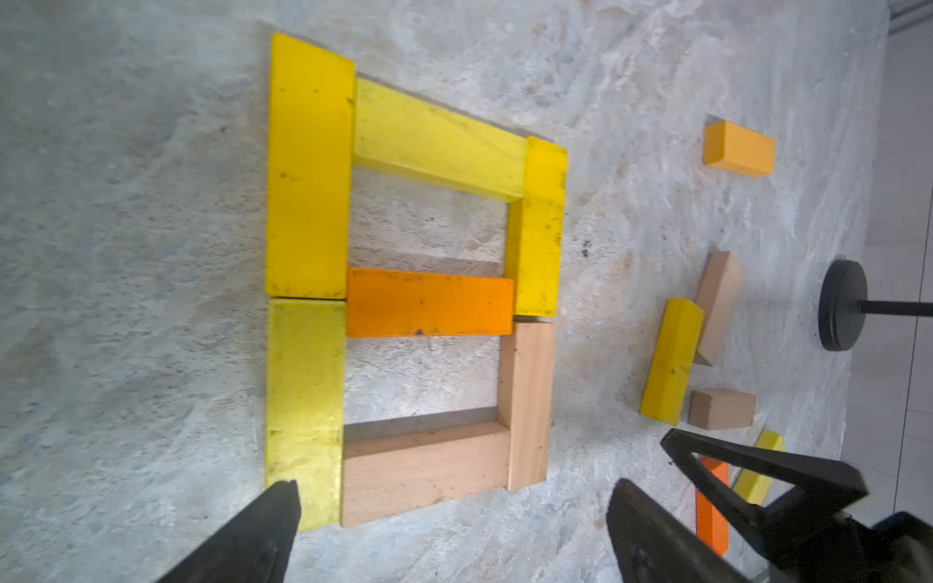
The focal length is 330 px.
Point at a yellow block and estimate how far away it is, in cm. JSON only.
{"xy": [306, 322], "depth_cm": 12.7}
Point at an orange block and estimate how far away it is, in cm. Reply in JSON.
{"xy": [396, 302], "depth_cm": 14.3}
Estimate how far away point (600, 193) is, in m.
0.216
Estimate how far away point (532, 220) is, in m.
0.174
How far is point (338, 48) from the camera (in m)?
0.138
